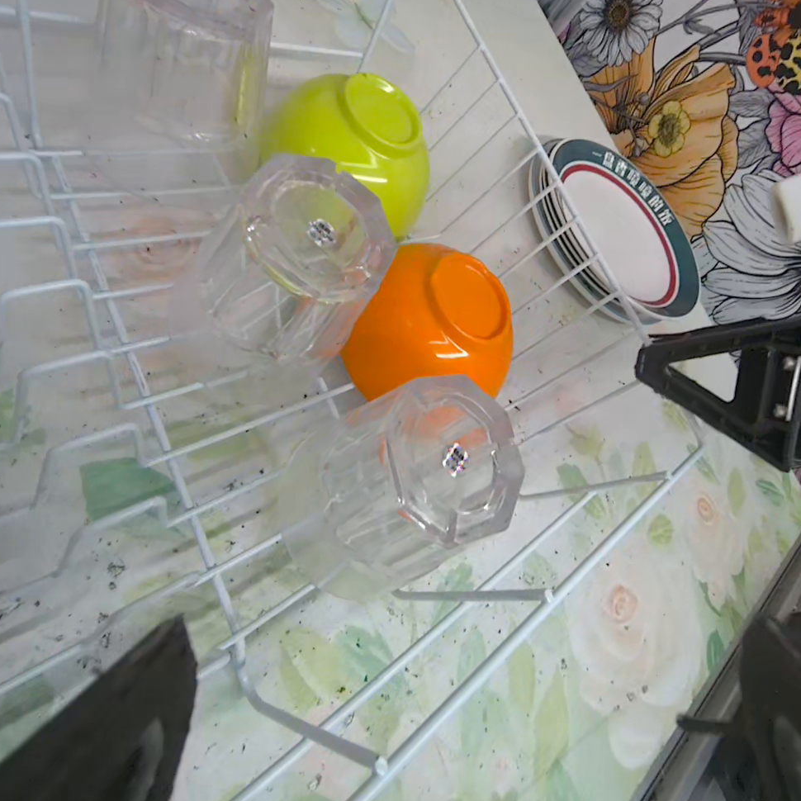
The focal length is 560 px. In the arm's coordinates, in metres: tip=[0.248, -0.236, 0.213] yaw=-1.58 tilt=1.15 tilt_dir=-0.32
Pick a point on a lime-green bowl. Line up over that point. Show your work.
Lime-green bowl: pixel (344, 118)
Going straight down, the gripper lands at: (191, 703)
Offset right in the picture ≈ -0.003 m
Offset up in the picture ≈ 0.263 m
Picture right, in the arm's axes = (cos(yaw), sin(yaw)) = (cos(-1.58), sin(-1.58)) = (-0.009, -1.000)
Picture up, in the arm's axes = (-sin(yaw), cos(yaw)) = (1.000, -0.009)
Move = offset right · picture right + offset up · picture up = -0.003 · (-0.009, -1.000) + 0.263 · (1.000, -0.009) = (0.263, 0.001) m
New position = tip + move = (0.248, -0.236) + (0.263, 0.001) = (0.511, -0.235) m
Distance to move = √(0.263² + 0.001²) = 0.263 m
Already lined up (within 0.02 m)? 0.263 ≥ 0.02, so no
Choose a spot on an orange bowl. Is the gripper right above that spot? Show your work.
Orange bowl: pixel (433, 324)
Going straight down, the gripper lands at: (191, 703)
Offset right in the picture ≈ 0.064 m
Offset up in the picture ≈ 0.160 m
Picture right, in the arm's axes = (cos(yaw), sin(yaw)) = (cos(-1.58), sin(-1.58)) = (-0.009, -1.000)
Picture up, in the arm's axes = (-sin(yaw), cos(yaw)) = (1.000, -0.009)
Move = offset right · picture right + offset up · picture up = 0.064 · (-0.009, -1.000) + 0.160 · (1.000, -0.009) = (0.159, -0.065) m
New position = tip + move = (0.248, -0.236) + (0.159, -0.065) = (0.407, -0.301) m
Distance to move = √(0.159² + (-0.065)²) = 0.172 m
Lined up (within 0.02 m)? 0.172 ≥ 0.02, so no
